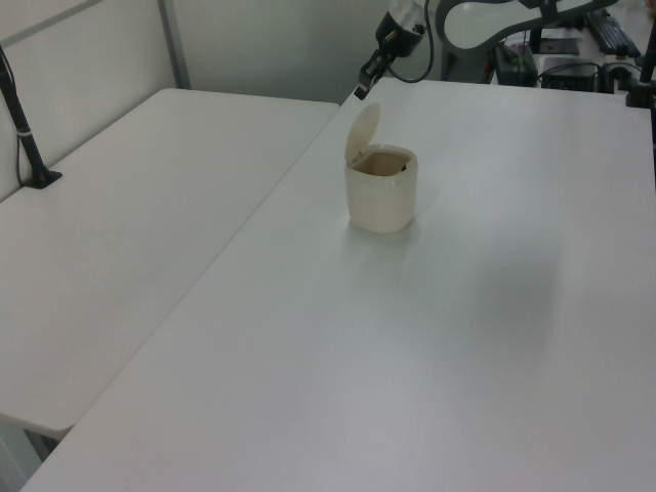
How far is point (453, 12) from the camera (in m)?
0.899
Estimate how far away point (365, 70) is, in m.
1.092
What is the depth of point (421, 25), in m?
1.025
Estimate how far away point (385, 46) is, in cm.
107.2
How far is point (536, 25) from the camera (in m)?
0.880
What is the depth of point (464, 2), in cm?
89.0
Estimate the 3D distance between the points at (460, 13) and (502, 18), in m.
0.059
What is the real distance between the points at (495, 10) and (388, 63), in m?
0.262
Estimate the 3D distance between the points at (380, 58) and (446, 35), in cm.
18.8
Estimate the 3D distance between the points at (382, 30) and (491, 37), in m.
0.226
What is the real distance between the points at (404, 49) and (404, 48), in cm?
0.3
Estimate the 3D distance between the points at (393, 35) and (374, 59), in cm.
5.6
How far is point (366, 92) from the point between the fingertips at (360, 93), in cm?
2.1
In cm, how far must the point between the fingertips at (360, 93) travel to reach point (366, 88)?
3.2
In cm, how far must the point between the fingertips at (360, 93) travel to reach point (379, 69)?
9.2
